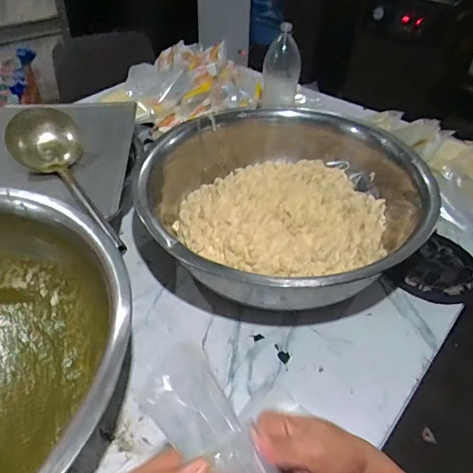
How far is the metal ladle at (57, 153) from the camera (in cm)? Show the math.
Endpoints: (4, 141), (126, 249)
Actual size: about 29.3 cm
Size in pixels = sqrt((126 - 4)^2 + (249 - 141)^2) = 163 px
Focal length: about 460 px
Distance = focal length * actual size / size in pixels = 460 * 29.3 / 163 = 82.7 cm
